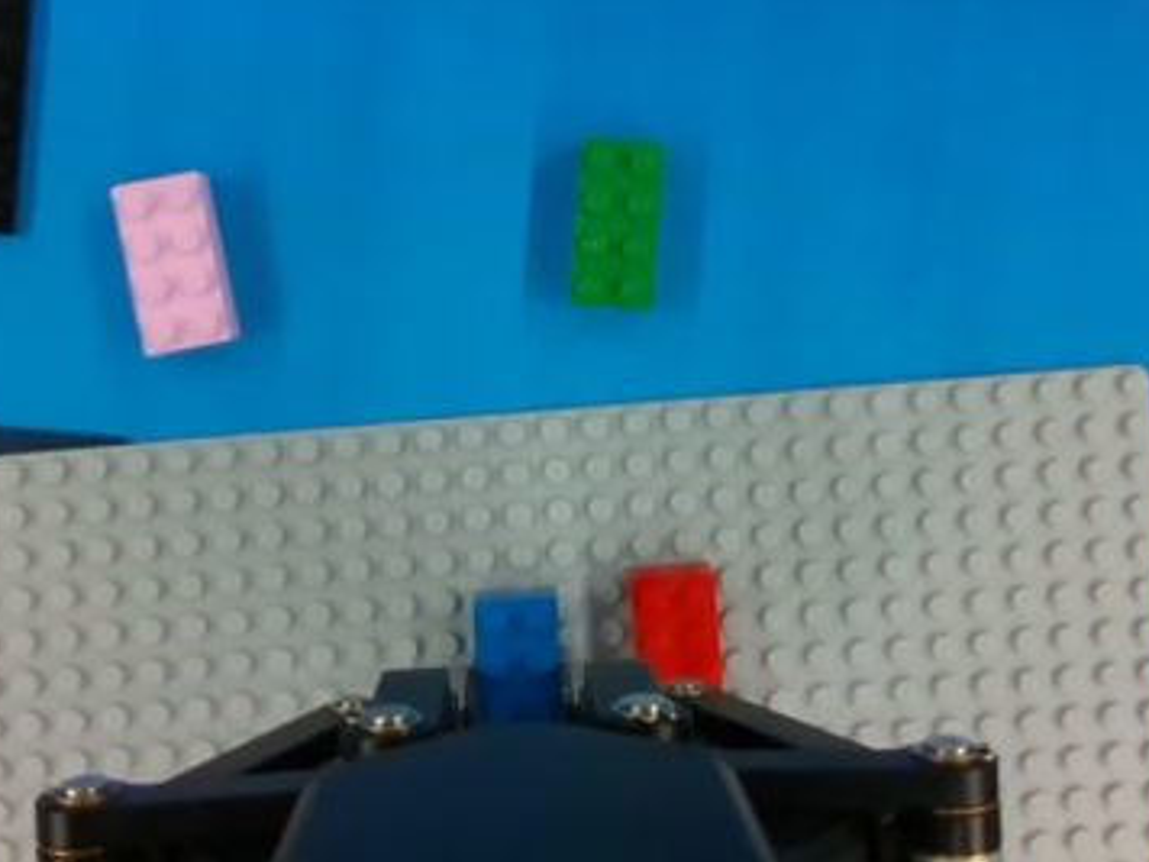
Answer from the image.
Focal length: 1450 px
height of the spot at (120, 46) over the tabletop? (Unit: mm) 0
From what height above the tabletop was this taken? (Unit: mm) 280
